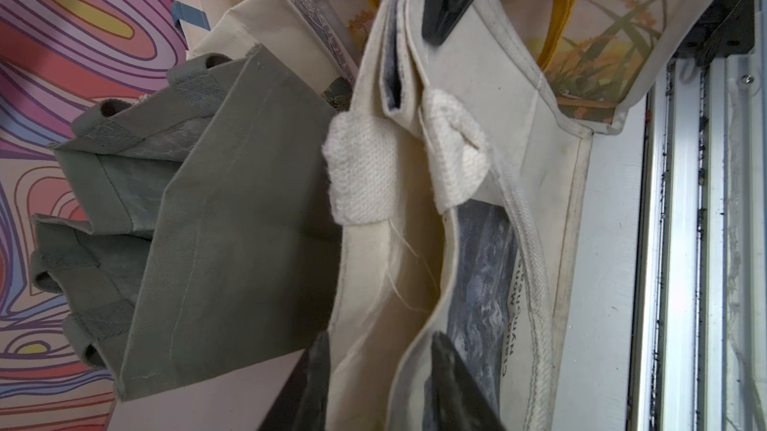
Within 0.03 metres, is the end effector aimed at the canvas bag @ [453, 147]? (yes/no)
no
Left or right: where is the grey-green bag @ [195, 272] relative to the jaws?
left
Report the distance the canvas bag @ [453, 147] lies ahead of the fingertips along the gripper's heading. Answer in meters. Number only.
0.03
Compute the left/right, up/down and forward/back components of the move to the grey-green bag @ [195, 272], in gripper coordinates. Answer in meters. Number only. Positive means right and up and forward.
-0.12, -0.06, 0.09
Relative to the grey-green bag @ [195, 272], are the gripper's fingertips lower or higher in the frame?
lower
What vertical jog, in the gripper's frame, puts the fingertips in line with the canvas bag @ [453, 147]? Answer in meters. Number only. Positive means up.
0.05
